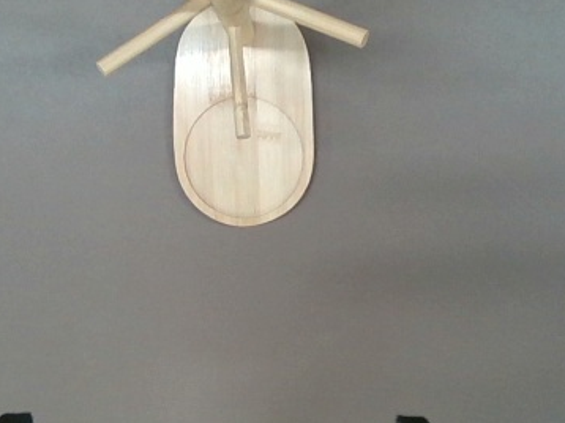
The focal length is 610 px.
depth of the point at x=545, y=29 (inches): 23.7
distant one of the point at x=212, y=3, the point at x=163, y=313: point at x=163, y=313
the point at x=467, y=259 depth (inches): 25.0
